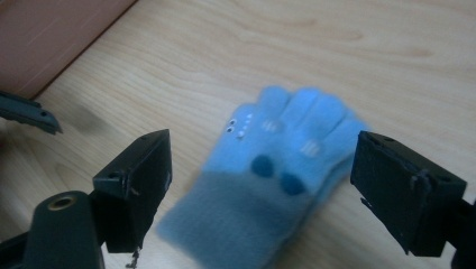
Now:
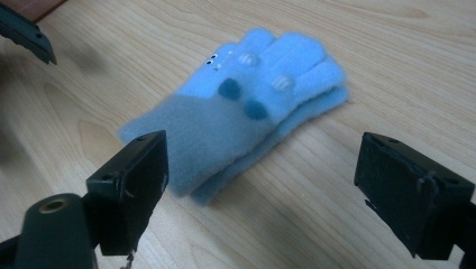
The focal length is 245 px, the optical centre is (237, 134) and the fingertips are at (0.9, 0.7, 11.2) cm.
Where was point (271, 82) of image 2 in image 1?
[300, 149]
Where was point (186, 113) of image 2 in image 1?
[223, 196]
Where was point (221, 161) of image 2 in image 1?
[271, 249]
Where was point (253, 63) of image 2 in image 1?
[278, 129]
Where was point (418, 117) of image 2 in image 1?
[449, 161]
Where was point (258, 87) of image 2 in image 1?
[288, 156]
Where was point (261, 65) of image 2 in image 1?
[285, 129]
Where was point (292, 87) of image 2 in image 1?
[323, 153]
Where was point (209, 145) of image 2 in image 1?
[256, 233]
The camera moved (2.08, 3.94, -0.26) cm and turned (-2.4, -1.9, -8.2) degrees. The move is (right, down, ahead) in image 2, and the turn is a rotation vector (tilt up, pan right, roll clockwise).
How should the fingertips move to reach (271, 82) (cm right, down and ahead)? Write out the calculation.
Same point in image 1: (300, 149)
Lens distortion: small
Corrected for the turn = (300, 149) rotated by (2.4, 1.9, 8.2) degrees = (306, 148)
Parallax in y = 148 − 82 = 66 px
Pixels from centre = 148 − 134 = 14 px
Depth = (focal length × move down − pixels from centre × move ahead) / parallax = (245 × 3.94 − 14 × (-0.26)) / 66 = (965.3 − (-3.64)) / 66 = 968.94 / 66 = 14.7 cm
Right of the camera = (x − centre x) × depth / focal length = (271 − 237) × 14.7 / 245 = 2.0 cm
Down from the camera = (y − centre y) × depth / focal length = (82 − 134) × 14.7 / 245 = -3.1 cm
Offset = (right, down, depth) − fingertips = (2.0, -3.1, 14.7) − (0.9, 0.7, 11.2) = (1.1, -3.8, 3.5) cm
Is that point where the fingertips would close? no
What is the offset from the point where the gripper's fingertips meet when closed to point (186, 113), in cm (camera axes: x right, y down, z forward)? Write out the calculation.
Same point in image 1: (223, 196)
Lens distortion: small
Corrected for the turn = (223, 196) rotated by (2.4, 1.9, 8.2) degrees = (223, 183)
Parallax in y = 183 − 113 = 70 px
Pixels from centre = 183 − 134 = 49 px
Depth = (focal length × move down − pixels from centre × move ahead) / parallax = (245 × 3.94 − 49 × (-0.26)) / 70 = (965.3 − (-12.74)) / 70 = 978.04 / 70 = 14.0 cm
Right of the camera = (x − centre x) × depth / focal length = (186 − 237) × 14.0 / 245 = -2.9 cm
Down from the camera = (y − centre y) × depth / focal length = (113 − 134) × 14.0 / 245 = -1.2 cm
Offset = (right, down, depth) − fingertips = (-2.9, -1.2, 14.0) − (0.9, 0.7, 11.2) = (-3.8, -1.9, 2.8) cm
Is that point where the fingertips would close? no
